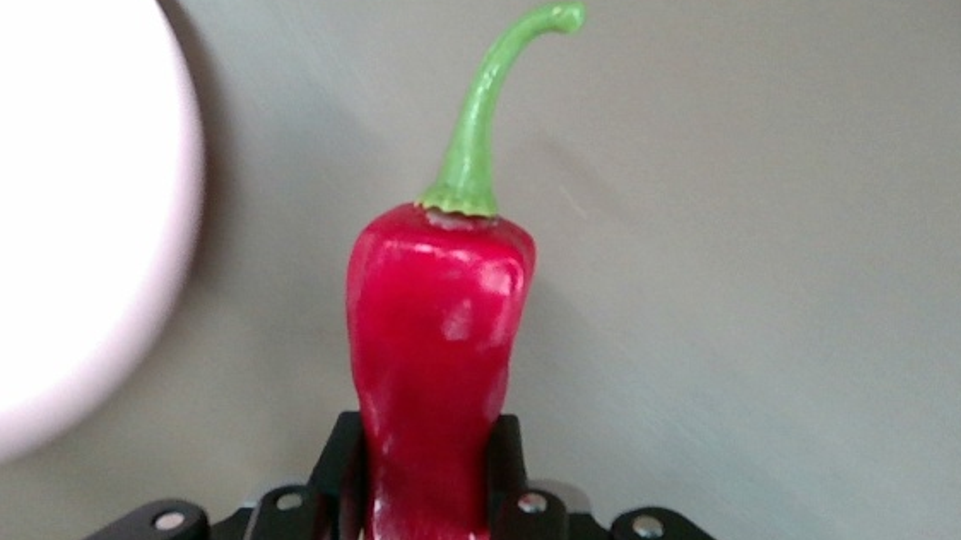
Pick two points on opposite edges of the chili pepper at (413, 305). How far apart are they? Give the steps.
True size ~ 3.6 cm
Edges: (347, 294), (518, 324)
Size in the image = sqrt((518 - 347)**2 + (324 - 294)**2) = 174 px
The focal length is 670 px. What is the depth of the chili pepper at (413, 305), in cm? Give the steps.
Distance = focal length * true size / size in the image = 670 * 3.6 / 174 = 13.9 cm
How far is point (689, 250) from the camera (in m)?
0.243
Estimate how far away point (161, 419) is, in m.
0.228
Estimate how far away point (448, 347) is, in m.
0.132
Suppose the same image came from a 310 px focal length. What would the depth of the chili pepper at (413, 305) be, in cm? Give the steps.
Distance = focal length * true size / size in the image = 310 * 3.6 / 174 = 6.4 cm
